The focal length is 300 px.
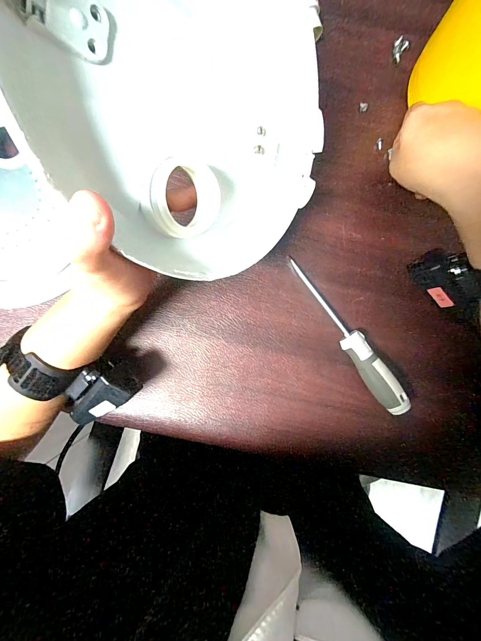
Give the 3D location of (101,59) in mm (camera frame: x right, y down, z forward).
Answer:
(-66, -123, 141)

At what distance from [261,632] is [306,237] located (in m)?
0.300

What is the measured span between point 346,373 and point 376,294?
0.089m

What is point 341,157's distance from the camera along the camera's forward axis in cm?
32.6

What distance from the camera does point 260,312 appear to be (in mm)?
312

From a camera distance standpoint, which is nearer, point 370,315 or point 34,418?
point 34,418

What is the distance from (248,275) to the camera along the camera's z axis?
313 mm

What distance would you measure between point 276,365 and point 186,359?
93 millimetres

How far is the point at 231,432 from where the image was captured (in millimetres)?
305

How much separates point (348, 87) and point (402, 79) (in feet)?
0.193

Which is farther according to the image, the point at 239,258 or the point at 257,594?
the point at 239,258

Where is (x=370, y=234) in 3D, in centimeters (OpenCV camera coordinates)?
(13.8, -9.2, 32.0)

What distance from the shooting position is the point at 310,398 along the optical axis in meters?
0.312

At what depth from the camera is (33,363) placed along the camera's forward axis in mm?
220

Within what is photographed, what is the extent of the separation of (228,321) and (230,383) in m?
0.064

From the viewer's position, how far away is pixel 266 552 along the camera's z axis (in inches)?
7.58

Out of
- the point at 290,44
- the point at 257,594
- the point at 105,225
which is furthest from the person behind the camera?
the point at 290,44

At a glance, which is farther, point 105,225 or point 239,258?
point 239,258

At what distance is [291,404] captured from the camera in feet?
1.014

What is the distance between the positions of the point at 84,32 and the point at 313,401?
12.29 inches

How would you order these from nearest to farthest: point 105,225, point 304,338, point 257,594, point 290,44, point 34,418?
point 105,225
point 257,594
point 290,44
point 34,418
point 304,338

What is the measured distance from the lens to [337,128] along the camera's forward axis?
12.95 inches

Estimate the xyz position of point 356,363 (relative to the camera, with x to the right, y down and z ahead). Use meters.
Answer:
(0.115, 0.043, 0.298)
